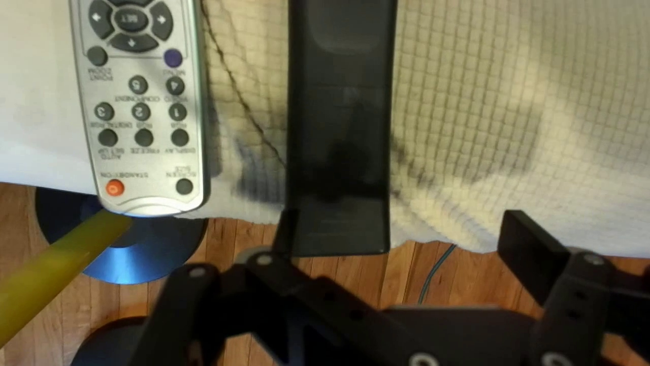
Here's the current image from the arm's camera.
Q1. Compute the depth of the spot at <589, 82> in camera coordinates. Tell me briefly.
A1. It's about 20.4 centimetres away.

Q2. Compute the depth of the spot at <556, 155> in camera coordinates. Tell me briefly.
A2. It's about 21.2 centimetres away.

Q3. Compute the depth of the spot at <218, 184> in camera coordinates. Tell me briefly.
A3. It's about 20.7 centimetres away.

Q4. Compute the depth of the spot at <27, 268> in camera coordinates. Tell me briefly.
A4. It's about 51.6 centimetres away.

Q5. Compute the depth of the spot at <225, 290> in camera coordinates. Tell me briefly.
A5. It's about 11.0 centimetres away.

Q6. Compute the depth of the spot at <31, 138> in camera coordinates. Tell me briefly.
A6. It's about 18.7 centimetres away.

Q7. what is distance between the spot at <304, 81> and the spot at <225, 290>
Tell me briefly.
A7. Best guess: 9.8 centimetres.

